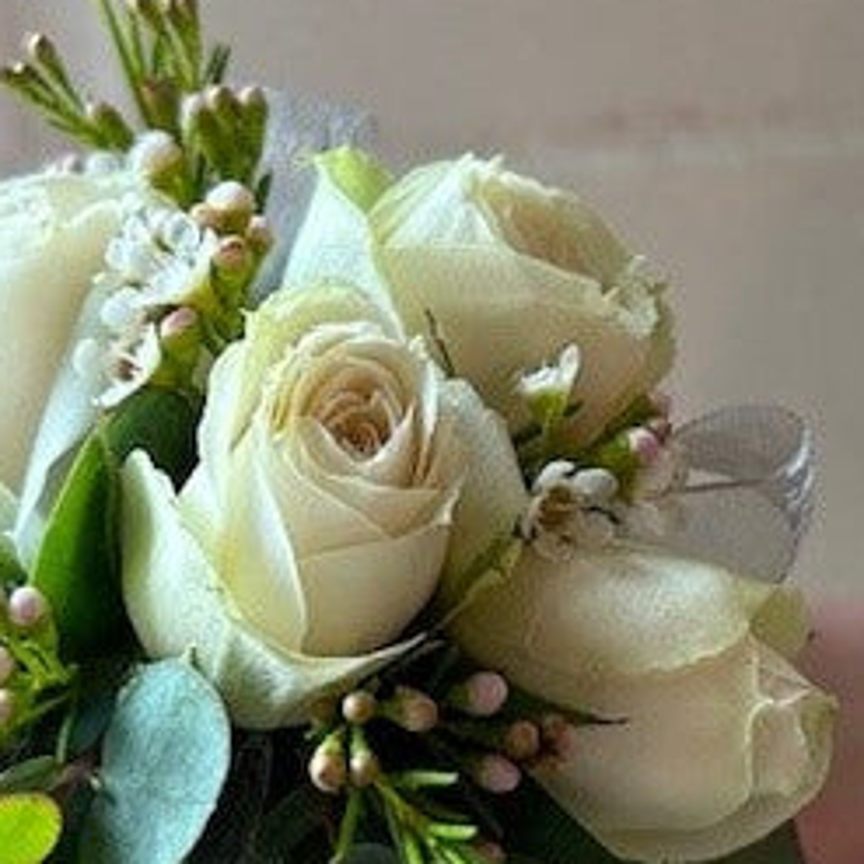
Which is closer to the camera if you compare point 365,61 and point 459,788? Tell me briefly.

Should be point 459,788.

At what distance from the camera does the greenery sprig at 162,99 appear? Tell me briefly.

It's 37.3 centimeters away.

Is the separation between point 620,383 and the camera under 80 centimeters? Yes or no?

yes

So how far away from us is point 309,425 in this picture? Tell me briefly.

Depth: 33.4 centimeters.

